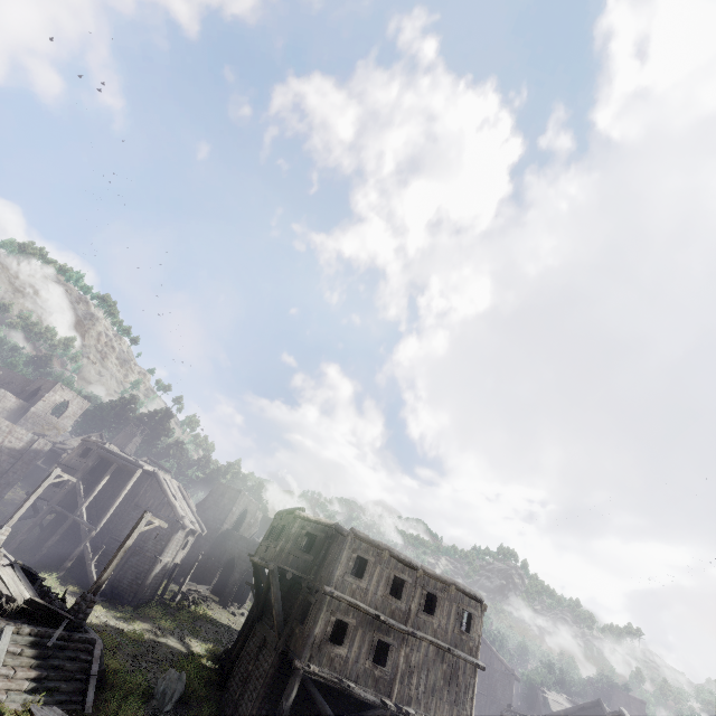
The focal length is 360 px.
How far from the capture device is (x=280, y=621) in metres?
17.3

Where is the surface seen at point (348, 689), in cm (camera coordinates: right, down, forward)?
(-41, 1427, 1541)

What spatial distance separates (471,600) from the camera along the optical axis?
1970cm

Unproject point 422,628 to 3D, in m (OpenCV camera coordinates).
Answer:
(3.23, 13.55, 17.95)

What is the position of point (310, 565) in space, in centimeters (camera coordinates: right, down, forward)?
(-252, 1099, 1895)

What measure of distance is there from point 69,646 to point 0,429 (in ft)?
89.2

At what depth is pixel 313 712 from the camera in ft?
53.5

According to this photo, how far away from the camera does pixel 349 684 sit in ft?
49.8

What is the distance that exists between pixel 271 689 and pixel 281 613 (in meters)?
2.79

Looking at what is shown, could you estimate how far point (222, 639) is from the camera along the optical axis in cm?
2970

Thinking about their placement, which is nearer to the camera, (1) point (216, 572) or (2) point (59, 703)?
(2) point (59, 703)

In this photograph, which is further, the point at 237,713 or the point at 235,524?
the point at 235,524

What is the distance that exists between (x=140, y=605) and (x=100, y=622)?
258 inches

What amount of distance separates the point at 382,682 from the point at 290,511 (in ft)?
29.3

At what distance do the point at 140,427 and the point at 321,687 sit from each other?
250ft

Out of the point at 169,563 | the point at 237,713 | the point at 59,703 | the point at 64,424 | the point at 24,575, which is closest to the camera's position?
the point at 59,703

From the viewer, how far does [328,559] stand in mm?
18297

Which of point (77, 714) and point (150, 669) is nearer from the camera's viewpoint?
point (77, 714)

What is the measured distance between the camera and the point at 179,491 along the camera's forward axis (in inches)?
1455

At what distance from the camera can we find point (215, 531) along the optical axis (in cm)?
4325

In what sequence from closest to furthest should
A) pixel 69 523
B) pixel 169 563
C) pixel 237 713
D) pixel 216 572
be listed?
pixel 237 713 < pixel 69 523 < pixel 169 563 < pixel 216 572

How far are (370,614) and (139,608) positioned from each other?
72.3 ft

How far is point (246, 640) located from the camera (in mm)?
22109
